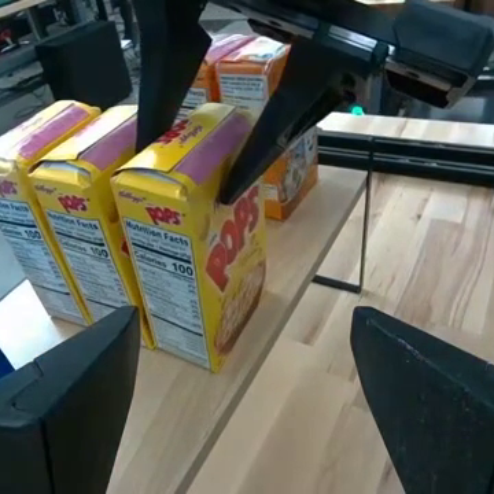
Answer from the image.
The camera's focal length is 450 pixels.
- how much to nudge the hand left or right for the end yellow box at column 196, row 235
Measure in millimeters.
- 17 millimeters left
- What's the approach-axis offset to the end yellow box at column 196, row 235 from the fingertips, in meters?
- 0.087 meters
